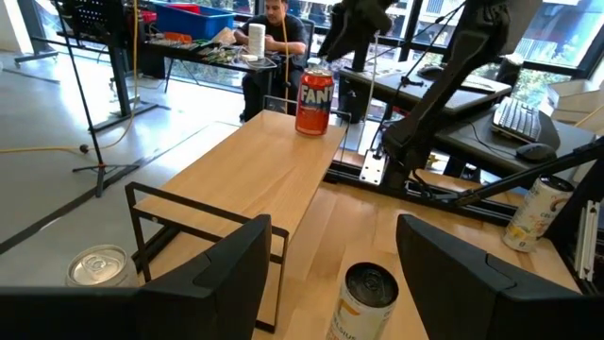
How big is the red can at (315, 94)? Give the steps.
Actual span ≈ 12.3 cm
Endpoints: (310, 134), (319, 69)
Apparent span = √((319 − 310)² + (134 − 69)²) = 66 px
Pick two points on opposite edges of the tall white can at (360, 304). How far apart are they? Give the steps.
Actual span ≈ 5.3 cm
Endpoints: (338, 297), (391, 314)
Apparent span = √((391 − 338)² + (314 − 297)²) = 56 px
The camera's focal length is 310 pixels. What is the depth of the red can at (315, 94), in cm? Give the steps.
Depth = focal length × actual span ÷ apparent span = 310 × 12.3 ÷ 66 = 57.8 cm
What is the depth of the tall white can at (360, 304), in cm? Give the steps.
Depth = focal length × actual span ÷ apparent span = 310 × 5.3 ÷ 56 = 29.3 cm
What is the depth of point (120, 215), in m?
1.737
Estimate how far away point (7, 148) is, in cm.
217.3
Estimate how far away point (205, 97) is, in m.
3.517
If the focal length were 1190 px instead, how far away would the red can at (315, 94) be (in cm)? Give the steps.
Depth = focal length × actual span ÷ apparent span = 1190 × 12.3 ÷ 66 = 221.8 cm
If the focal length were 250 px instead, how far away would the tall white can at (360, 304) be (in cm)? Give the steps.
Depth = focal length × actual span ÷ apparent span = 250 × 5.3 ÷ 56 = 23.7 cm
